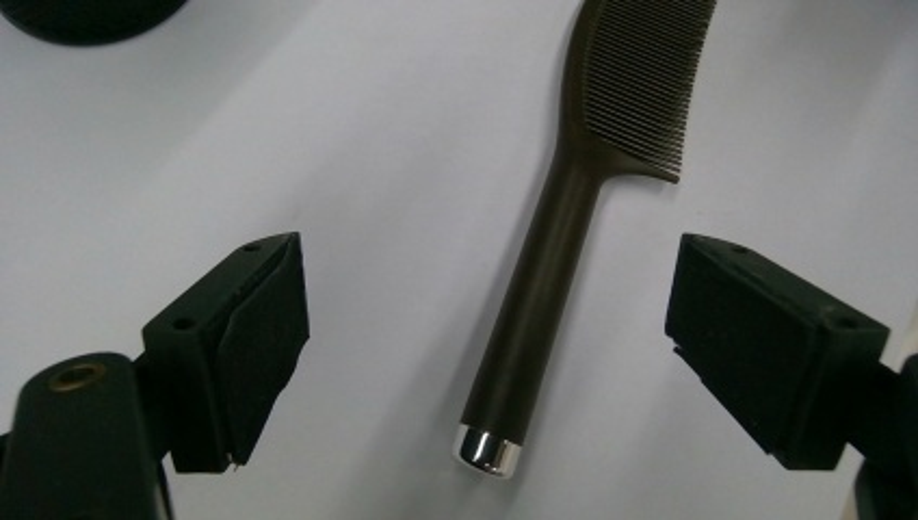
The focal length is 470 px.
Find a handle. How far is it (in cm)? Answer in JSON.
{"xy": [512, 371], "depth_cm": 13.3}
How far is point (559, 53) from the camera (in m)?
0.191
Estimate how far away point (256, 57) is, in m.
0.184
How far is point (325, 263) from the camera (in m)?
0.161
